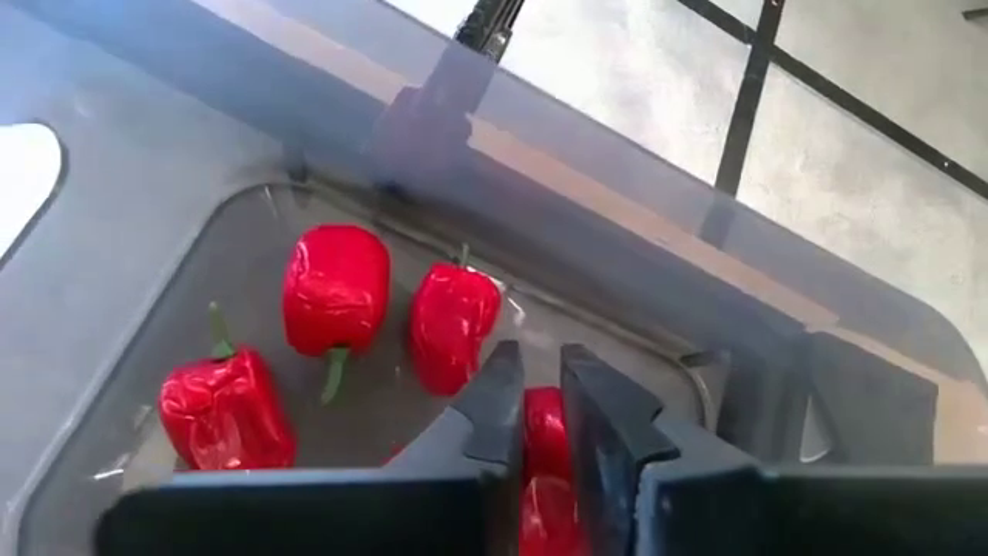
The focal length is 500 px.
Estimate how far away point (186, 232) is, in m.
0.145
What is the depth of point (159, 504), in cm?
3.4
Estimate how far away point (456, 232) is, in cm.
16.8
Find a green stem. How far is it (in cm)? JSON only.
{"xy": [337, 354], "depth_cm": 12.9}
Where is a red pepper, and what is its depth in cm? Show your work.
Pixel: (334, 295)
Edge pixels: (283, 311), (384, 316)
Size in pixels = √((384 - 283)² + (316 - 311)²) = 101 px
Real size ≈ 2.4 cm
Distance from the camera = focal length × real size / size in pixels = 500 × 2.4 / 101 = 11.9 cm
